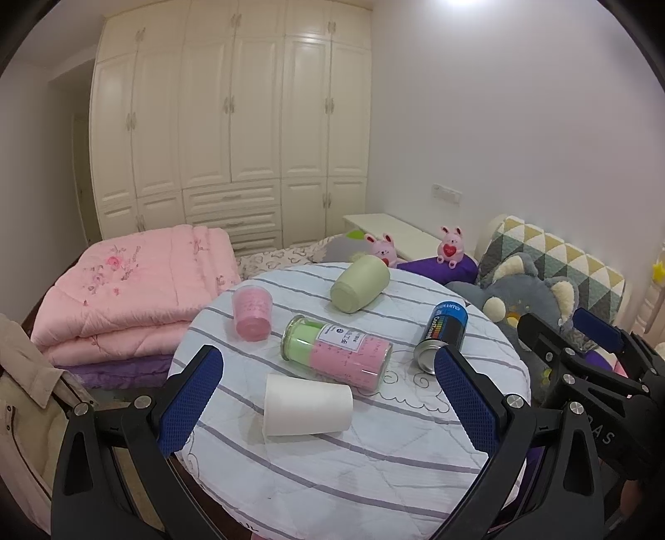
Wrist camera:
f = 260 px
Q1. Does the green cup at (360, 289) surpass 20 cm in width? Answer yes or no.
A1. No

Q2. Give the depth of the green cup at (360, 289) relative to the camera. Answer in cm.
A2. 43.0 cm

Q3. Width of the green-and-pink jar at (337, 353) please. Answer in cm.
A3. 6.5 cm

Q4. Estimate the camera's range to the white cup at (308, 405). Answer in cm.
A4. 22.0 cm

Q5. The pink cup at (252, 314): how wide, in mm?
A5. 57 mm

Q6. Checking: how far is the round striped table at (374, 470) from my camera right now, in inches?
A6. 7.8 in

